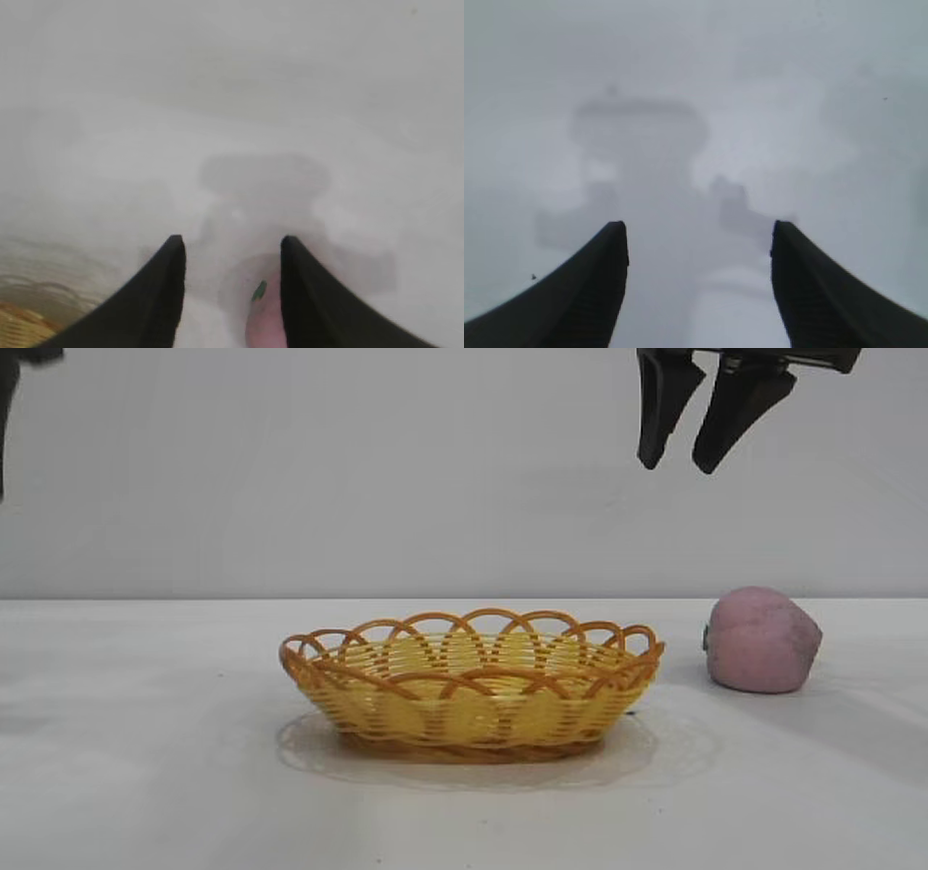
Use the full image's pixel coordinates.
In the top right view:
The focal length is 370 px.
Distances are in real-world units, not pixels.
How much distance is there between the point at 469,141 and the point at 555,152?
0.050m

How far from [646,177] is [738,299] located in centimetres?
9.2

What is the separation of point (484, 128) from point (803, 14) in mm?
198

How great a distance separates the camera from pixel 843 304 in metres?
0.076

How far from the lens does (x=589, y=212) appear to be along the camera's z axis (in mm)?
225

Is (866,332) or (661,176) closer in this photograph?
(866,332)

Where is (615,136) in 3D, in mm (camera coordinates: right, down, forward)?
(-51, -17, 223)

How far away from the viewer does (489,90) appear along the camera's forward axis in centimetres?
22.1

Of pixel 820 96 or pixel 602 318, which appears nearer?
pixel 602 318

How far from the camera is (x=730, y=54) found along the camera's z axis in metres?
0.220

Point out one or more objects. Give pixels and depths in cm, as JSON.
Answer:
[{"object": "table", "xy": [638, 145], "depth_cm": 22.3}]

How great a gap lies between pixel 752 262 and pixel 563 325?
0.169 m

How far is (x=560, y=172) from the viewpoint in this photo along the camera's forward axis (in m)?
0.224

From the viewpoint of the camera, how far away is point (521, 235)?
226 mm

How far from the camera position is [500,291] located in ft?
0.745

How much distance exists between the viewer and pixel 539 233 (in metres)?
0.226

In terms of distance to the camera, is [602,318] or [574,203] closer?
[602,318]

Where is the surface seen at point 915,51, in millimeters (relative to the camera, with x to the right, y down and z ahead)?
(125, -66, 221)
